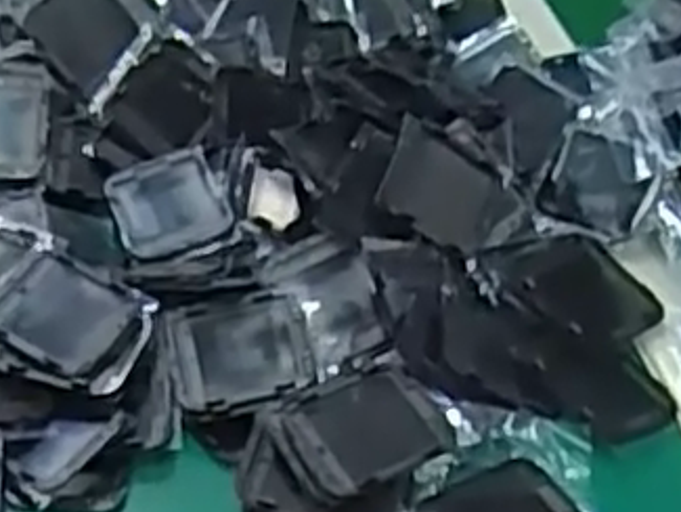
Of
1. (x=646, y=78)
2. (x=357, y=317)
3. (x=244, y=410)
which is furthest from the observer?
(x=646, y=78)

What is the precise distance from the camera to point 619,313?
40.0 centimetres

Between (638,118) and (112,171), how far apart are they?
0.171m

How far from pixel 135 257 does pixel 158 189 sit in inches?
1.21

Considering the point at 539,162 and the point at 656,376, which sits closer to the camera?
the point at 656,376

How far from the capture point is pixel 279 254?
15.70 inches

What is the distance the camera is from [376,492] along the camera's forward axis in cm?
33.4

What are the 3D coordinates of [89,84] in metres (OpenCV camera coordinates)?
(-0.086, -0.059, 0.438)

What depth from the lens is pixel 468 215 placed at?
413 millimetres

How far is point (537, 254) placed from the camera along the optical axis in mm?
415

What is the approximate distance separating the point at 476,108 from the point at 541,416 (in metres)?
0.133

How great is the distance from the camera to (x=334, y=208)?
0.399 meters

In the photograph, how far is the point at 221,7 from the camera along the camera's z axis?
0.448 m

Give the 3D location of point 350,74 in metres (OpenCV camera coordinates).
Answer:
(0.003, -0.063, 0.458)

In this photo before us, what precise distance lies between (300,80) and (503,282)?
10.4 centimetres

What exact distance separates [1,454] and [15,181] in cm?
10.1

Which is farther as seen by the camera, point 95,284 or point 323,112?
point 323,112

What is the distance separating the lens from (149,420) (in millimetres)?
355

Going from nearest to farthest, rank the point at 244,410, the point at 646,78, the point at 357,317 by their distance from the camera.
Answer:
the point at 244,410
the point at 357,317
the point at 646,78

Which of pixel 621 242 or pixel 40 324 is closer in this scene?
pixel 40 324

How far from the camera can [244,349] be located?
0.368 metres

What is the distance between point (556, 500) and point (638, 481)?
0.027m

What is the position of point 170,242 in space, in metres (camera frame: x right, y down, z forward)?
(-0.052, -0.004, 0.392)
